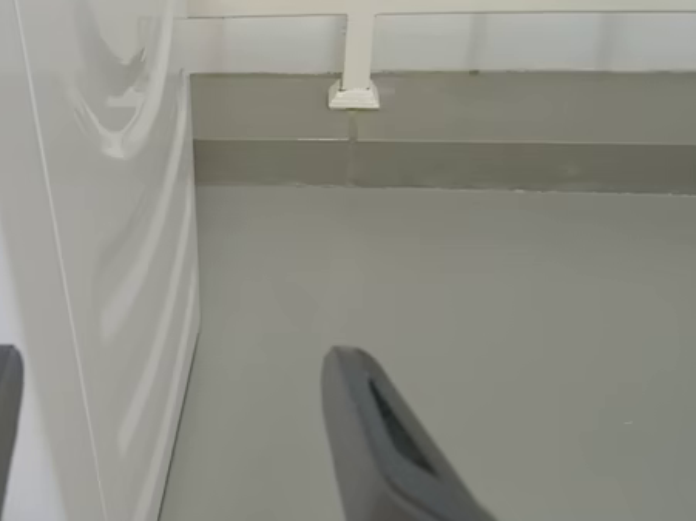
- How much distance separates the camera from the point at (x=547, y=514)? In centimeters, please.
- Depth: 70.9 cm.
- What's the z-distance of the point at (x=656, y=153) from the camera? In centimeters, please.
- The depth is 119.1 cm.
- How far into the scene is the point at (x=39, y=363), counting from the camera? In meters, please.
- Roughly 0.311 m.
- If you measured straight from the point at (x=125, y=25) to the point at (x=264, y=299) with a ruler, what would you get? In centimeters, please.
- Roughly 52.8 cm.
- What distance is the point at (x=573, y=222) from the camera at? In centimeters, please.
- About 114.6 cm from the camera.
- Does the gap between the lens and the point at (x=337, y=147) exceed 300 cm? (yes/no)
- No.
